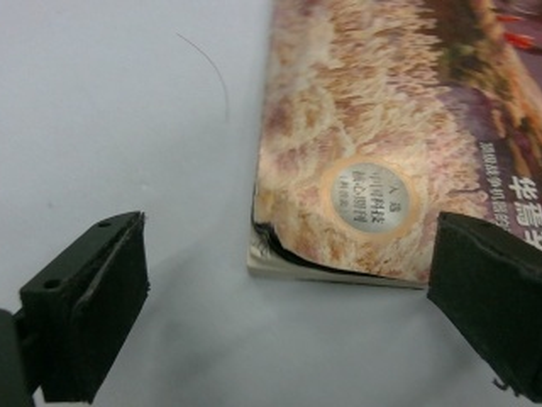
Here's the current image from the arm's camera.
(1) distance from the spot at pixel (132, 70) to the magazine located at (375, 170)? A rough figure will do. Tell me briefly.
Solution: Straight line: 10 centimeters.
(2) What is the depth value of the spot at pixel (273, 380)? A rough figure will do. Tell me briefly.
Solution: Maybe 10 centimeters.
(3) Depth to the spot at pixel (132, 70), please. A rough figure will do. Tell me briefly.
Solution: Depth: 15 centimeters.
(4) Which has the larger distance to the camera, the magazine located at (375, 170) or the spot at pixel (27, 55)? Answer in a sentence.
Solution: The spot at pixel (27, 55) is farther.
